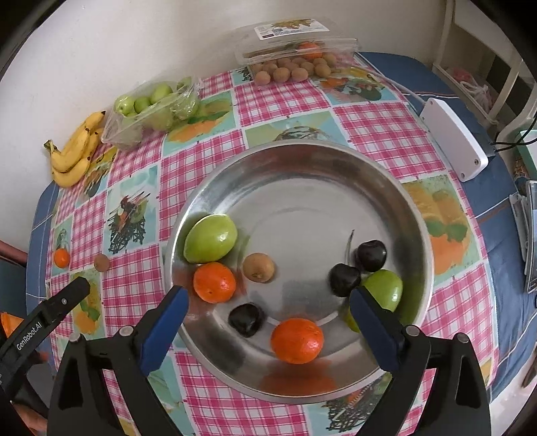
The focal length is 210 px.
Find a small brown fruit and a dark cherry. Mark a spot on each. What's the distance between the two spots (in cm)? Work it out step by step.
Small brown fruit: pixel (258, 267), depth ~ 16.9 cm
Dark cherry: pixel (246, 319), depth ~ 16.1 cm
Difference in the image plane ~ 4.5 cm
Depth difference = 16.9 - 16.1 = 0.8 cm
Straight-line distance = sqrt(difference in the image plane**2 + depth difference**2) = sqrt(4.5**2 + 0.8**2) = 4.6 cm
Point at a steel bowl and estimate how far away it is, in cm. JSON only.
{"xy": [302, 161], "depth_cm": 19.9}
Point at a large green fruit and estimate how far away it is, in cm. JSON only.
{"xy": [211, 238], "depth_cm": 17.4}
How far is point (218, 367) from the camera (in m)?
0.14
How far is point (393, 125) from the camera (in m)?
0.21
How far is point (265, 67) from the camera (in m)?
0.27
